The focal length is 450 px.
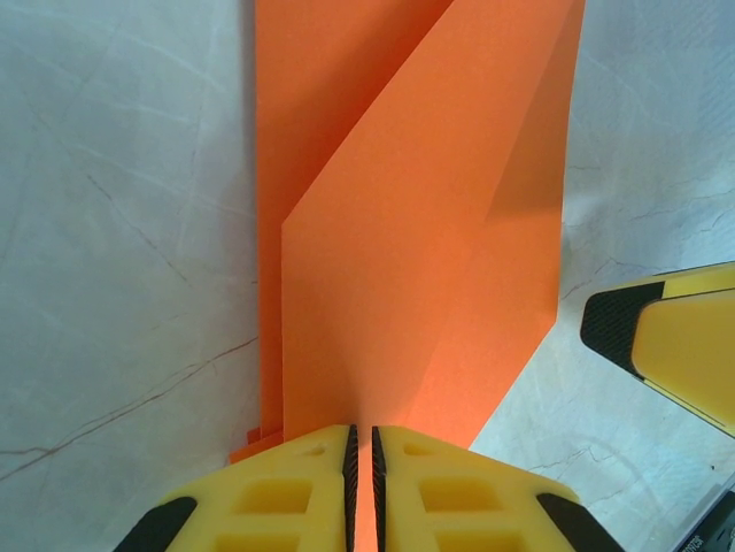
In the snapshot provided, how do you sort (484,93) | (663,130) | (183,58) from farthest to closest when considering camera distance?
1. (663,130)
2. (484,93)
3. (183,58)

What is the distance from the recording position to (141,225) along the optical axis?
0.071 metres

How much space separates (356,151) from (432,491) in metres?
0.058

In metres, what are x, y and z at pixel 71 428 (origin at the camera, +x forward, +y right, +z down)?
(0.073, -0.047, 0.025)

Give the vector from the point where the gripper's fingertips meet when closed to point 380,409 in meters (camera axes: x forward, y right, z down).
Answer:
(0.007, 0.004, -0.006)

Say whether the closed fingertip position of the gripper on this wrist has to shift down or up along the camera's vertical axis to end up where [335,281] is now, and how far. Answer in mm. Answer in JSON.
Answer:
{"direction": "up", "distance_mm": 35}

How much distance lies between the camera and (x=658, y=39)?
143mm

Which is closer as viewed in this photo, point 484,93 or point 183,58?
point 183,58

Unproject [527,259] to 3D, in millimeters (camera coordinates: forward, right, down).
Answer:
(128, 47, -5)

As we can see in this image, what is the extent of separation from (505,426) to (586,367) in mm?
47

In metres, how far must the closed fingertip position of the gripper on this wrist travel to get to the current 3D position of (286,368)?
0.024

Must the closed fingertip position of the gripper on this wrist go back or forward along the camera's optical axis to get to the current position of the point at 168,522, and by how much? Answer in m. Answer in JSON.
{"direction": "back", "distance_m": 0.036}

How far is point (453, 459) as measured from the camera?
0.072m

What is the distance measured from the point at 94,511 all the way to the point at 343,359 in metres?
0.051

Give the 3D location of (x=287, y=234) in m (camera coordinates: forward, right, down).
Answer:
(0.080, -0.013, -0.008)

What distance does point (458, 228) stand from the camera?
0.334ft

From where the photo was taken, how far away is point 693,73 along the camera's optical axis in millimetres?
160

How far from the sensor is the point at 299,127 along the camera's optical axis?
0.268 feet

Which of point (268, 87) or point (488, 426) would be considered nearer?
point (268, 87)

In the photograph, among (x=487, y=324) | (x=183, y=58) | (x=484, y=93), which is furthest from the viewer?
(x=487, y=324)

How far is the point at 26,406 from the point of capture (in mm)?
69

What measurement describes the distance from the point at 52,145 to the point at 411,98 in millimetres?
60

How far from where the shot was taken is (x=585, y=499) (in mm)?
206

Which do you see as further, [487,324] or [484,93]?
[487,324]

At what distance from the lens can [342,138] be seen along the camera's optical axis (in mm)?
85

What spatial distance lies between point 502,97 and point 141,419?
0.099 metres

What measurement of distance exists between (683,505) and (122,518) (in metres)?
0.371
